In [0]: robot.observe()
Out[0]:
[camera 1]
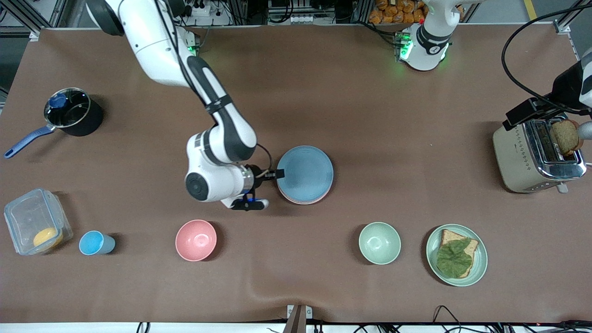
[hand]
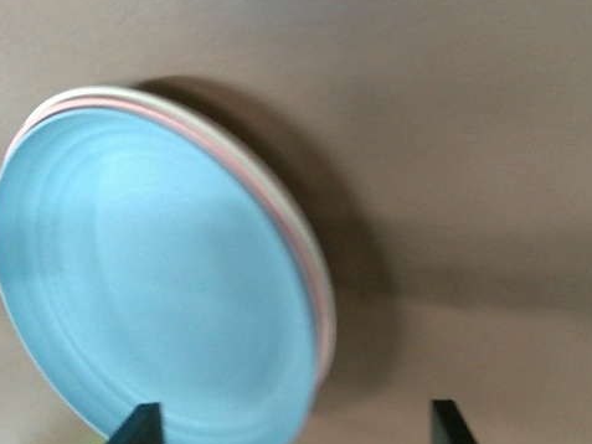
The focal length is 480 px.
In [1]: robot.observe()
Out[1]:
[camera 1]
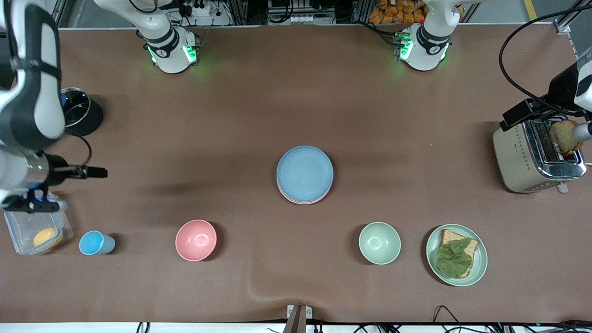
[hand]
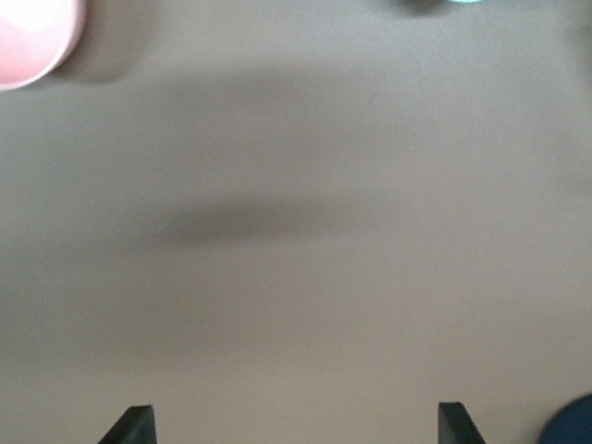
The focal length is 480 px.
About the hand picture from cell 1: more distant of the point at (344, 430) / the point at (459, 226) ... The point at (344, 430)
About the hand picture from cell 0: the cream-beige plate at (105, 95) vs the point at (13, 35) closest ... The cream-beige plate at (105, 95)
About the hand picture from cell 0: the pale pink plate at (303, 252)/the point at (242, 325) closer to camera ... The pale pink plate at (303, 252)
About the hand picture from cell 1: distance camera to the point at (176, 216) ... 45.4 cm
